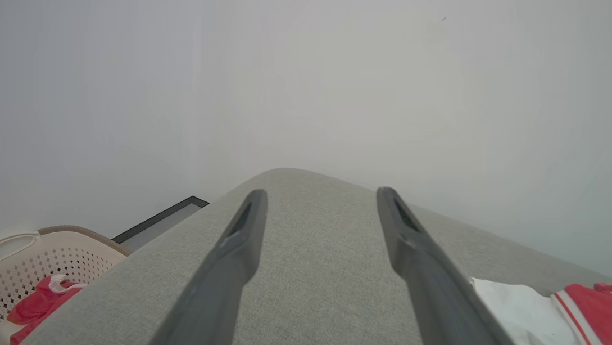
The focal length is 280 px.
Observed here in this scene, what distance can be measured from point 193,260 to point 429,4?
22.49 inches

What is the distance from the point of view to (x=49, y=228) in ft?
1.914

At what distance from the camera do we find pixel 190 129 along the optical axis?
86.2cm

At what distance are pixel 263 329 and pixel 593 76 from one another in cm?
66.4

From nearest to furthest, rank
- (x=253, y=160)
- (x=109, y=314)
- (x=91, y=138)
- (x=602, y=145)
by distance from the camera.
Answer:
(x=109, y=314) → (x=602, y=145) → (x=91, y=138) → (x=253, y=160)

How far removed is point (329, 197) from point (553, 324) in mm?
315

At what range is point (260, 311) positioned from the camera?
0.266 m

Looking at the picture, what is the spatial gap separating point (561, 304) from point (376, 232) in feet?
0.720

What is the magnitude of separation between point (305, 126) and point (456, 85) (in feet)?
1.137

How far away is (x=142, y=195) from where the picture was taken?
0.801 meters

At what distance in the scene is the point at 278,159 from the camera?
29.63 inches

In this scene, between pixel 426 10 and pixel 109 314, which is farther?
pixel 426 10

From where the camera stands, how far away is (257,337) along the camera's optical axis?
245 mm

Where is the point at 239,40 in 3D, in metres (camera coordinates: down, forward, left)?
(-0.327, 0.676, 0.167)

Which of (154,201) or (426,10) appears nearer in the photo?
(426,10)

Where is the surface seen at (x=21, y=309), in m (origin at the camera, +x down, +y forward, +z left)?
(0.263, 0.542, 0.544)

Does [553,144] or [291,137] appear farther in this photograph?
[291,137]

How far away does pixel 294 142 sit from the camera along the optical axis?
0.713 meters

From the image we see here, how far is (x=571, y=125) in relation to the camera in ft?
1.574

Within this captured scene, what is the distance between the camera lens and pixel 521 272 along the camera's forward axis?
34.9 cm

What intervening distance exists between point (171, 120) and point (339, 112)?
47.7cm

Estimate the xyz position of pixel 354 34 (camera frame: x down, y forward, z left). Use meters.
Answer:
(-0.290, 0.559, -0.101)

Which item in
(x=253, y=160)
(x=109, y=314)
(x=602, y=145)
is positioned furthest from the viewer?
(x=253, y=160)
